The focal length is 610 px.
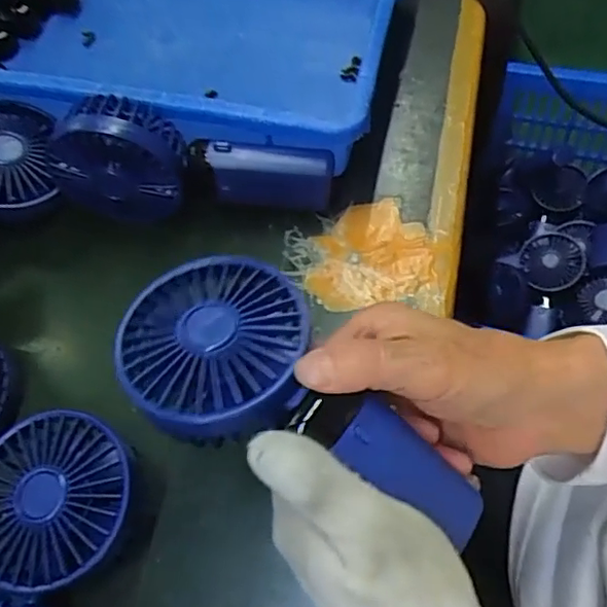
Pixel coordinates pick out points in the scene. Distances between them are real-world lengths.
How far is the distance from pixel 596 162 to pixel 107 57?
31.07 inches

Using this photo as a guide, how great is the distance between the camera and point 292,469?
22.9 cm

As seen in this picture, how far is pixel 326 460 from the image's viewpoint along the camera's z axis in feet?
0.775

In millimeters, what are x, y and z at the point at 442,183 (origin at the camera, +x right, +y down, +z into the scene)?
(96, -82, 417)

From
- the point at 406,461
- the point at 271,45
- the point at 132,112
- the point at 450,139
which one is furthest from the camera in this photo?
the point at 271,45

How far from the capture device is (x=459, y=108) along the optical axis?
45.2 cm

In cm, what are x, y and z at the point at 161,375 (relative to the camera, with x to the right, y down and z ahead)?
(-6.2, 3.1, 26.3)

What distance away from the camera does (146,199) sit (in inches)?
16.04

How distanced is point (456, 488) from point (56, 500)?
0.195 metres

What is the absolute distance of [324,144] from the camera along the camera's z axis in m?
0.391

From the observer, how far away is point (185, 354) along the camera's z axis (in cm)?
26.6

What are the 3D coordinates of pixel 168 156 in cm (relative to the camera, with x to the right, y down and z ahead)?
(-8.6, -9.3, 38.5)

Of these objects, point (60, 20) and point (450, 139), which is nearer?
point (450, 139)

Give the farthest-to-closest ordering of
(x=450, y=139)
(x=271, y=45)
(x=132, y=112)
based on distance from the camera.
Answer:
(x=271, y=45)
(x=450, y=139)
(x=132, y=112)

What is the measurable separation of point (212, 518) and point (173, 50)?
37.3 cm

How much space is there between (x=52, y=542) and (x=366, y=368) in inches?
7.03

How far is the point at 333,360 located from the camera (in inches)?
9.87

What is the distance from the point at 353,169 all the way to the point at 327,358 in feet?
0.959

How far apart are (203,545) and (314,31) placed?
0.402m

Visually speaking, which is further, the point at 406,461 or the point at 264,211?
the point at 264,211

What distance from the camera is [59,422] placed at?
32.3 centimetres

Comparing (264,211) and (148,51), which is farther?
(148,51)

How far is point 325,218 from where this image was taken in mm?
415
